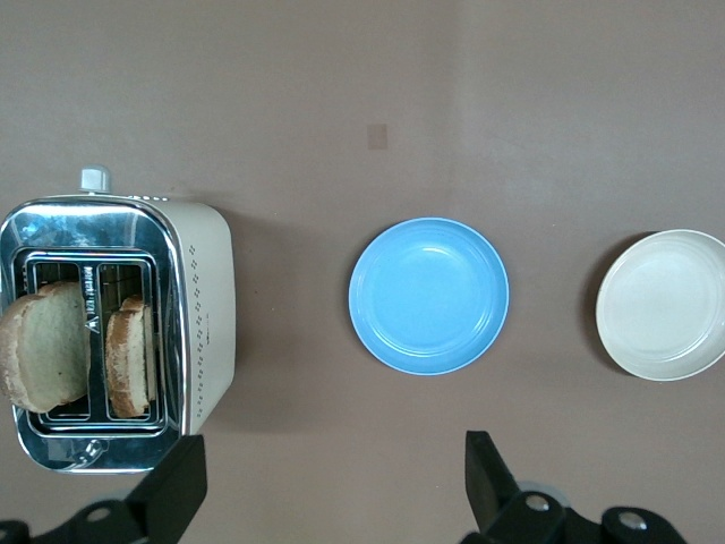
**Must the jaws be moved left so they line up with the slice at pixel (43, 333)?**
Yes.

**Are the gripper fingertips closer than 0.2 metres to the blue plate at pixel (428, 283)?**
No.

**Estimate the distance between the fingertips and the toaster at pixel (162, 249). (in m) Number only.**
0.27

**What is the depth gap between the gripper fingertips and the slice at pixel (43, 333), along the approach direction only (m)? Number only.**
0.19

